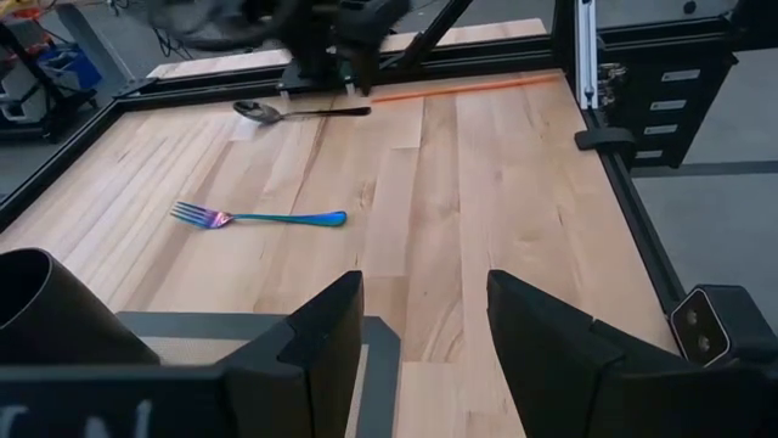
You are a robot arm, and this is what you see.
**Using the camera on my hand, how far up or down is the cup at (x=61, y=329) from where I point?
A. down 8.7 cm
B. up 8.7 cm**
A.

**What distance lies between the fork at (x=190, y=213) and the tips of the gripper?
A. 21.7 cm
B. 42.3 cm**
B.

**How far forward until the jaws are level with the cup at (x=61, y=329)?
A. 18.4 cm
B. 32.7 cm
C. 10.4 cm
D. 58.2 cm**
C.

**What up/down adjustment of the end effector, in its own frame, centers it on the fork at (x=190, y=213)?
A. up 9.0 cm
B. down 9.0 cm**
B.

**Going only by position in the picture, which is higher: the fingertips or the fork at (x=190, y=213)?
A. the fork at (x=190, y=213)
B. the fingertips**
A.

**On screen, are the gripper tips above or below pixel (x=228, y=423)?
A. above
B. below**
A.

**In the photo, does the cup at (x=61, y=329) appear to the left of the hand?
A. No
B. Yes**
B.

